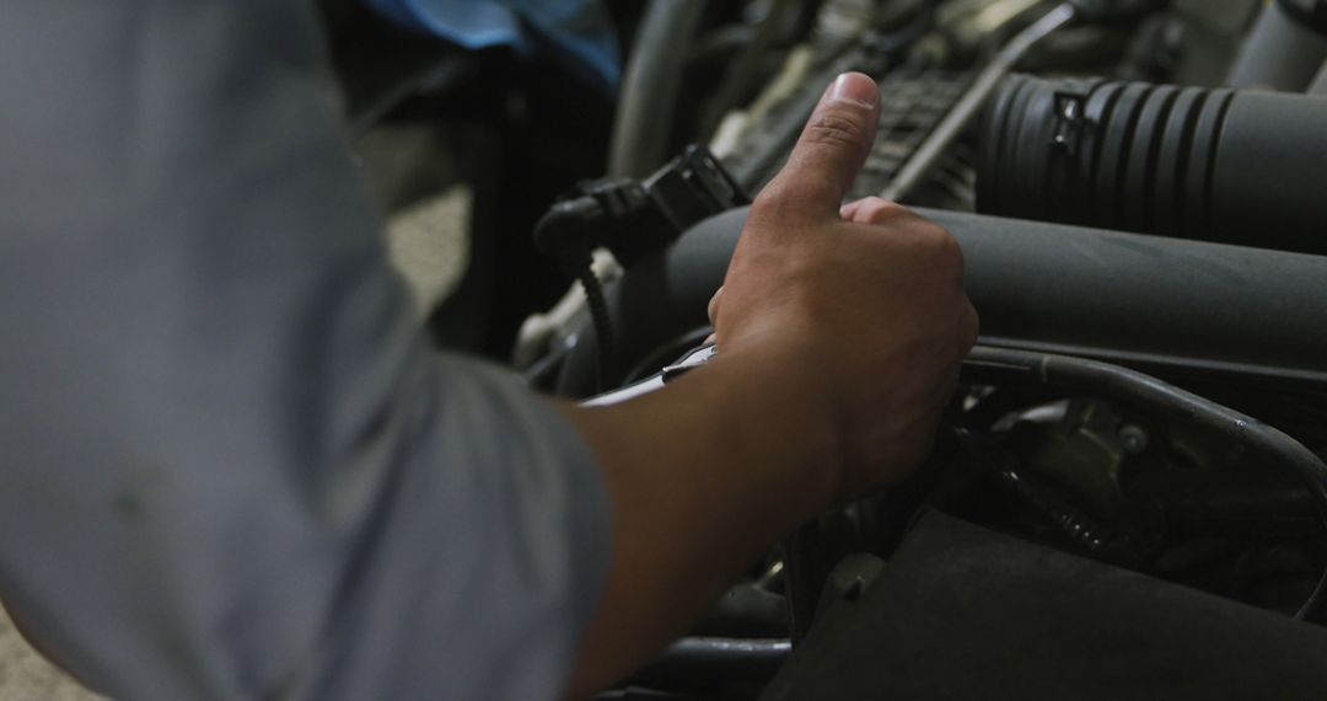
open gripper how much for the black electrical connector at (633,224)?
1.1 inches
